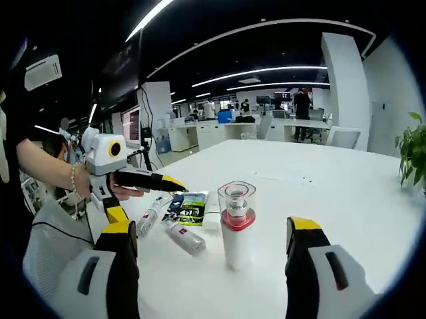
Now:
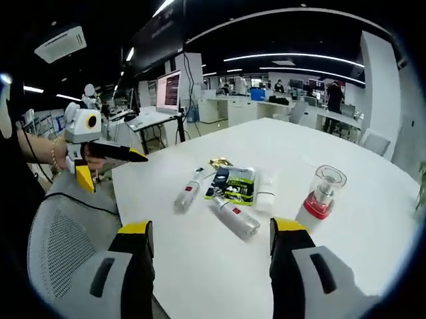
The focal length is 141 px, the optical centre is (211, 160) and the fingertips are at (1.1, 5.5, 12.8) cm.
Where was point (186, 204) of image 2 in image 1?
[143, 229]
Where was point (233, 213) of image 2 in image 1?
[180, 233]
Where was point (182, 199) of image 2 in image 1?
[141, 225]
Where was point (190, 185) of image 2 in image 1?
[147, 213]
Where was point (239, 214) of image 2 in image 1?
[185, 234]
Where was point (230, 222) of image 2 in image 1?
[179, 241]
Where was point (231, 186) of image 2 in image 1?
[184, 210]
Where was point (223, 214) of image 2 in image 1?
[173, 235]
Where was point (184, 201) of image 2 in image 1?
[142, 226]
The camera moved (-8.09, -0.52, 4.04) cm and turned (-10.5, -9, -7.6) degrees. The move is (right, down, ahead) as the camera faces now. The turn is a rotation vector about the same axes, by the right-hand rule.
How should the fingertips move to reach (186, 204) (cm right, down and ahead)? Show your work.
Same point in image 1: (143, 229)
Lens distortion: too large to triangulate
Depth by eye ~ 29.5 cm
Right of the camera ~ -5.5 cm
Down from the camera ~ 9.7 cm
Offset = (right, down, depth) - fingertips = (-5.5, 9.7, 29.5) - (1.1, 5.5, 12.8) = (-6.6, 4.2, 16.7) cm
Between the fingers? no
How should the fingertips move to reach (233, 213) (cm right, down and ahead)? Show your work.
Same point in image 1: (180, 233)
Lens distortion: too large to triangulate
Depth by eye ~ 25.4 cm
Right of the camera ~ 4.4 cm
Down from the camera ~ 10.2 cm
Offset = (right, down, depth) - fingertips = (4.4, 10.2, 25.4) - (1.1, 5.5, 12.8) = (3.3, 4.7, 12.6) cm
Between the fingers? no
